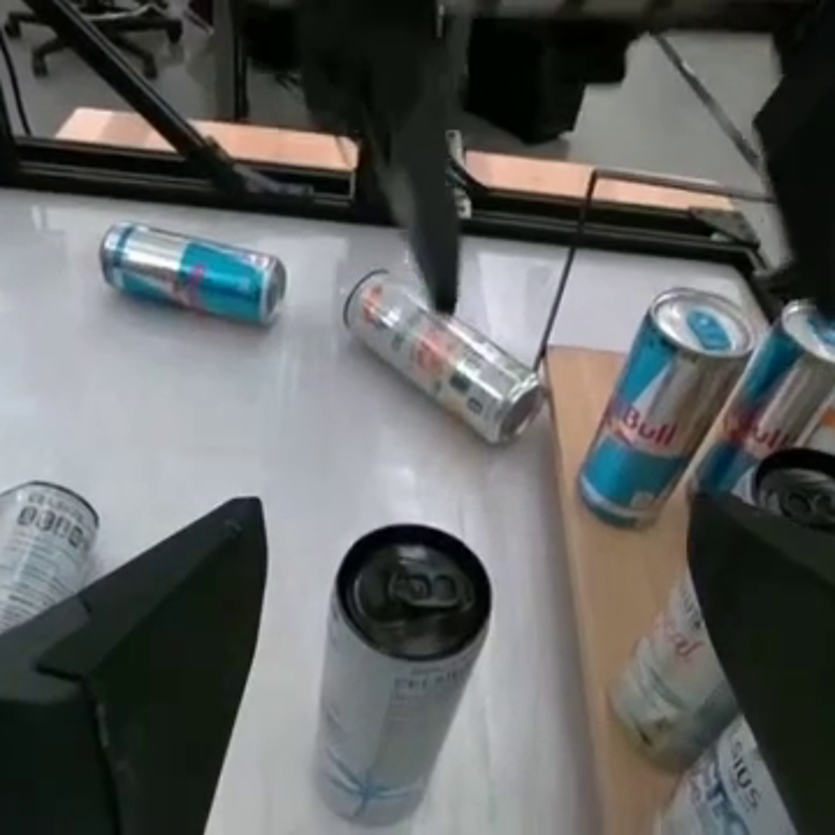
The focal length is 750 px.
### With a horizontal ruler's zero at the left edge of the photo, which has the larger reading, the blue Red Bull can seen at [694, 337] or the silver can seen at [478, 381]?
the blue Red Bull can

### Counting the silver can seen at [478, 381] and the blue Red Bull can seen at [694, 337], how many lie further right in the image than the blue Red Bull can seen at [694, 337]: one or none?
none

